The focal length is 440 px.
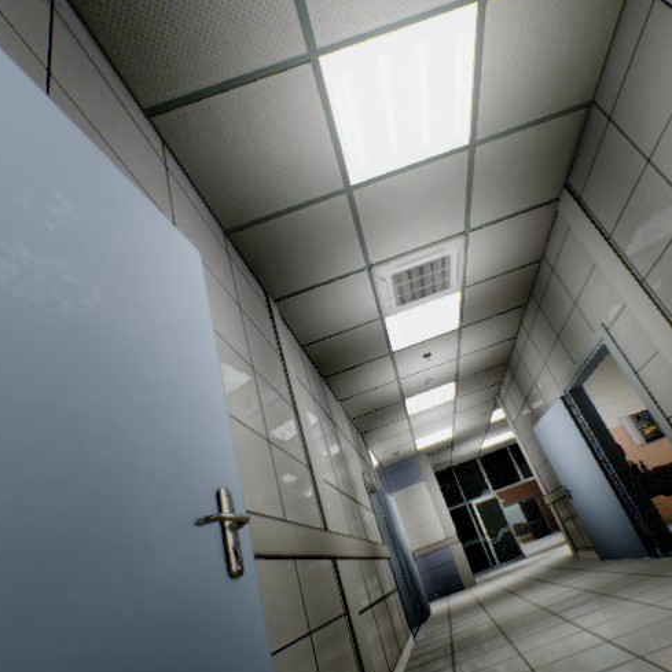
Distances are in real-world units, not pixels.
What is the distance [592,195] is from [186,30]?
3269 mm

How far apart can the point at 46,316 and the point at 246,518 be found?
0.63m

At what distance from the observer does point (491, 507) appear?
13482 mm

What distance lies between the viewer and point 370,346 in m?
5.62

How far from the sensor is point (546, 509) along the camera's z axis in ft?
80.2

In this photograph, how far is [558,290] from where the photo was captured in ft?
15.8

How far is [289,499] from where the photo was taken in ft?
8.35

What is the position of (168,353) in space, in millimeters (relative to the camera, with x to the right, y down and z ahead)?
(-452, 50, 1254)

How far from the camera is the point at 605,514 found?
532 centimetres

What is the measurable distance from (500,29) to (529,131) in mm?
913

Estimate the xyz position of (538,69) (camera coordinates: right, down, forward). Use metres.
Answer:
(1.38, -1.80, 2.88)

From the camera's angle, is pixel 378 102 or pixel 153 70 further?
pixel 378 102

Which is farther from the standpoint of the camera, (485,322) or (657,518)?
(485,322)

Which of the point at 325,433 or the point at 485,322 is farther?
the point at 485,322

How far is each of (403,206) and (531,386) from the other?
4.58 m

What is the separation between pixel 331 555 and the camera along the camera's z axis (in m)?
2.83

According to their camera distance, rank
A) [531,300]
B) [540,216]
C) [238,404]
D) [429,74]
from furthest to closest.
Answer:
[531,300] → [540,216] → [429,74] → [238,404]

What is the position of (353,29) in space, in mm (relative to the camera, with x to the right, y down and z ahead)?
(110, -1669, 2419)

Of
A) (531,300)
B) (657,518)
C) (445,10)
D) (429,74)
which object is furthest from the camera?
(531,300)

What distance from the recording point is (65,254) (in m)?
1.02

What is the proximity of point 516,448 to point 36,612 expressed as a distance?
15.5m

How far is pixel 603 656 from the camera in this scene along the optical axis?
2.33 meters

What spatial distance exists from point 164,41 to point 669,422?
4498 mm
